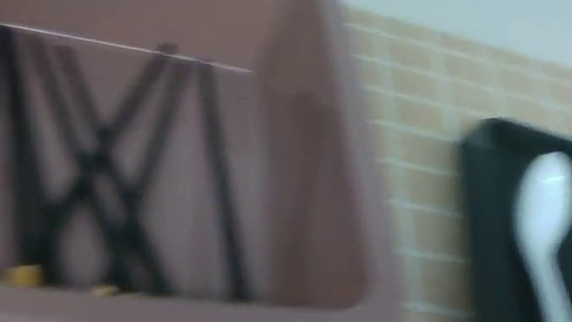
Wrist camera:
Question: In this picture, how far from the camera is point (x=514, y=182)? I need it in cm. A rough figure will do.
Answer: 49 centimetres

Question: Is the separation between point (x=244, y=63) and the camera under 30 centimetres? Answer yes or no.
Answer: no

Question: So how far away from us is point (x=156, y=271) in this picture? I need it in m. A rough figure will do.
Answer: 0.38 metres

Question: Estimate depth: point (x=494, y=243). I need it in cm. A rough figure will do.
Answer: 42 centimetres

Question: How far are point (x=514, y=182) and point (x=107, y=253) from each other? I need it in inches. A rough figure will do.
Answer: 10 inches

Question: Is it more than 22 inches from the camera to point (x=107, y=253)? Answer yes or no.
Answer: no

